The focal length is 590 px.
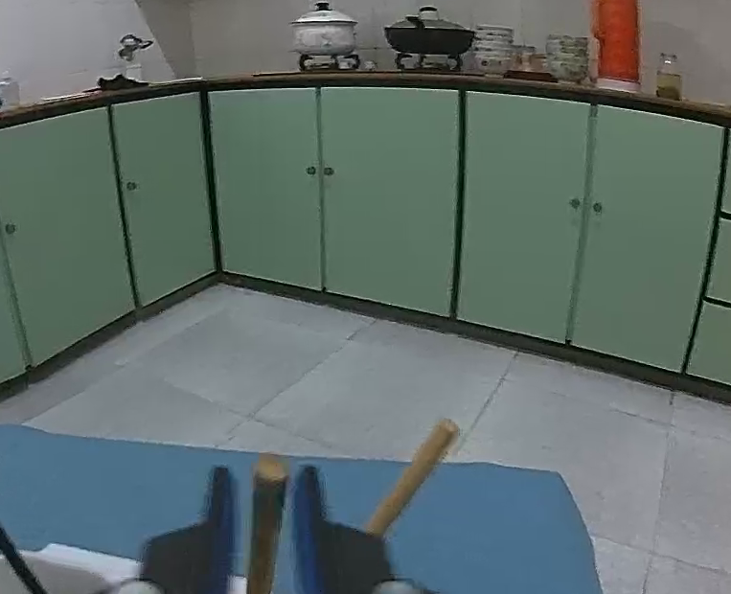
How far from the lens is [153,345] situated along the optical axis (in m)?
1.73

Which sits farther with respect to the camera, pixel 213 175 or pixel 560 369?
pixel 213 175

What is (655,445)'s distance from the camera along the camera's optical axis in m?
1.29

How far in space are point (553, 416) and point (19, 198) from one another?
1.49 m

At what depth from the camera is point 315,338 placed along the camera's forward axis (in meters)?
1.77

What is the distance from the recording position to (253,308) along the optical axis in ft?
6.49

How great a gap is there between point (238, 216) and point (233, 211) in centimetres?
2.6

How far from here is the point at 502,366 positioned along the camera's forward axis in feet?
5.38

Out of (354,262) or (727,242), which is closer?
(727,242)

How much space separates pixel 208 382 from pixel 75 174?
0.71 meters

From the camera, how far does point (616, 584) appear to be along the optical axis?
910 millimetres

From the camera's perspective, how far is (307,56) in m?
1.94

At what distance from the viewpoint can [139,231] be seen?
178.5 centimetres

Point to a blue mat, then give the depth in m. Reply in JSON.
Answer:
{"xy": [470, 540], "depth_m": 0.388}

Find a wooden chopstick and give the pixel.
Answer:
(260, 579)

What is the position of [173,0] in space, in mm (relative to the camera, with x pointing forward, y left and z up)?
(2338, 812, 1374)

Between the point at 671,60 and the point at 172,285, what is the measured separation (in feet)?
5.70

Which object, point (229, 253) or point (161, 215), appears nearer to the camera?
point (161, 215)

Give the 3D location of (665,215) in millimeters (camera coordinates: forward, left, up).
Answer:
(1381, -787, 221)
